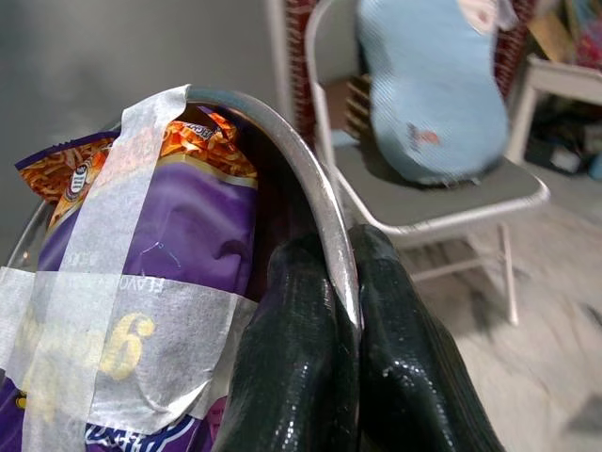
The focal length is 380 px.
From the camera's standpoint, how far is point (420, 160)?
75.5 centimetres

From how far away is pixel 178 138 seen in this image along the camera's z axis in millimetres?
116

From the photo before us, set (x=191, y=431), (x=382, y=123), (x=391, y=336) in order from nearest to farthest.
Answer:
(x=391, y=336)
(x=191, y=431)
(x=382, y=123)

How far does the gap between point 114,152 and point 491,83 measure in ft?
2.860

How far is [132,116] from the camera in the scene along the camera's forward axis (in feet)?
0.450

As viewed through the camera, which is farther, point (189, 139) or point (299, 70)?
point (299, 70)

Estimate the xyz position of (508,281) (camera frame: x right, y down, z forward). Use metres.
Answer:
(0.533, 0.151, 0.964)

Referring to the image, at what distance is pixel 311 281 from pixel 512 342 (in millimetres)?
1056

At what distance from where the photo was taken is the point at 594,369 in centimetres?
87.2

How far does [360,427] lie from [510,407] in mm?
965

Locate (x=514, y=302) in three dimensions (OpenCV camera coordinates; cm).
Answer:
(55.3, 20.8, 97.3)

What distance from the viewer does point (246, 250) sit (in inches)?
4.47

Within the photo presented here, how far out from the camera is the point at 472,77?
0.790 meters

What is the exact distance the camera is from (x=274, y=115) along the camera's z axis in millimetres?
109

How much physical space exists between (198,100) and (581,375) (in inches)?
42.36

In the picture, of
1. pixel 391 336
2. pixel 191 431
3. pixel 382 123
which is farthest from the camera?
pixel 382 123

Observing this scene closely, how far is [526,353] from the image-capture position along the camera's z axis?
91.2 centimetres

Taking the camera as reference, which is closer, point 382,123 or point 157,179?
point 157,179

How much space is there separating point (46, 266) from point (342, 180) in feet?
2.416

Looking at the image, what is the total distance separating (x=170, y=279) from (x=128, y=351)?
2.0cm

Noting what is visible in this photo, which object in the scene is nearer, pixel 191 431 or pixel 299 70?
pixel 191 431

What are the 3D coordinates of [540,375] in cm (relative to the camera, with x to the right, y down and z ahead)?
(55.7, 35.3, 87.2)

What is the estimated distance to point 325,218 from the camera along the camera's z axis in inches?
3.13
